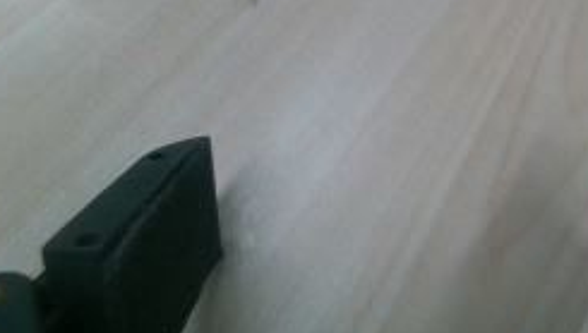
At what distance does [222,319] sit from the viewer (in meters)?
0.102

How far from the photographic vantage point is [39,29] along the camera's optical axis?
5.10 inches

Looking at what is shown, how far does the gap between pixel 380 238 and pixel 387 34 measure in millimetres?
51

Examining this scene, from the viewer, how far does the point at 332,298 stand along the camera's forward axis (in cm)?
10.2

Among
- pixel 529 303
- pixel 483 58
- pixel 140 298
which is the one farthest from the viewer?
pixel 483 58

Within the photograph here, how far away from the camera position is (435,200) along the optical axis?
4.25 inches

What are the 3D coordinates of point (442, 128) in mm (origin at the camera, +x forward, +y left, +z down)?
(114, -34, -9)

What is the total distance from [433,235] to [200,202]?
49mm

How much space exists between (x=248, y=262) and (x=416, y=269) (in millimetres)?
33

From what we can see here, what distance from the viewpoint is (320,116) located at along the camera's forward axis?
4.60 inches

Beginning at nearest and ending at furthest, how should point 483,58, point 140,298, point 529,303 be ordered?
point 140,298 < point 529,303 < point 483,58

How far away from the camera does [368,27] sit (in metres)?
0.125

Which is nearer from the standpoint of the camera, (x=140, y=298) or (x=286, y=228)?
(x=140, y=298)

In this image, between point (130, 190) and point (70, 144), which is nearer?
point (130, 190)

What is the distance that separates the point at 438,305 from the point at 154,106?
74 mm

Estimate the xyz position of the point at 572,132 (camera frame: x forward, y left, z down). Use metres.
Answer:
(0.112, -0.064, -0.007)

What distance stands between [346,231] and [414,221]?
14 millimetres

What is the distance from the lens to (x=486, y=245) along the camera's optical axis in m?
0.104

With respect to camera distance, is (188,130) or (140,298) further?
(188,130)

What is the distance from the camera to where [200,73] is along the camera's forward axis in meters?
0.123

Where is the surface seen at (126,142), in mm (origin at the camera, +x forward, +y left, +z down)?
(117, 35, -5)

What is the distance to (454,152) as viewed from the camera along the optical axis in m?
0.112
